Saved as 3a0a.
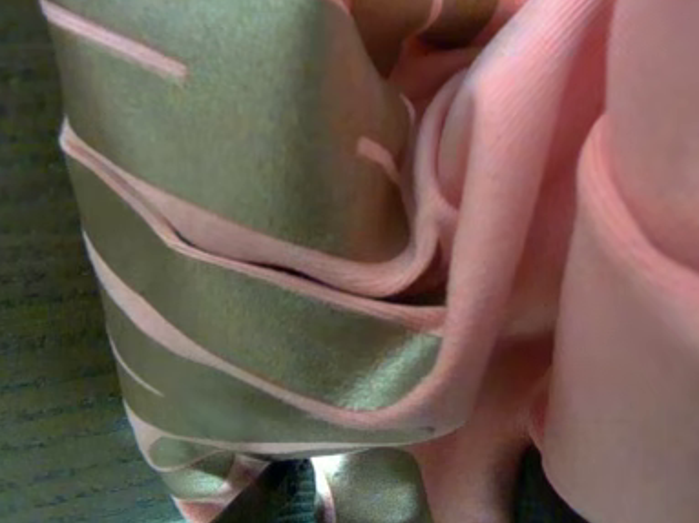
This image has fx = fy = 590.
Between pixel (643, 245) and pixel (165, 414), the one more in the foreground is pixel (643, 245).
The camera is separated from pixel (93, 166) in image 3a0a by 0.073 metres.
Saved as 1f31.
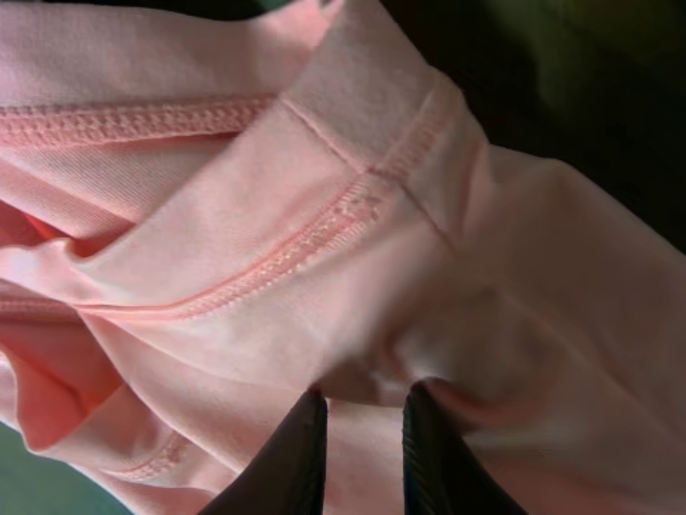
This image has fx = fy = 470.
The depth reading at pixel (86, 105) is 0.071 metres.
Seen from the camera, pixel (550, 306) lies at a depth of 0.080 metres.
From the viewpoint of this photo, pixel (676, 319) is 0.078 metres away.
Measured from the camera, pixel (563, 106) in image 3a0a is 0.066 metres away.
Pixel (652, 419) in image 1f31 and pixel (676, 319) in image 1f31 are 0.019 metres apart.
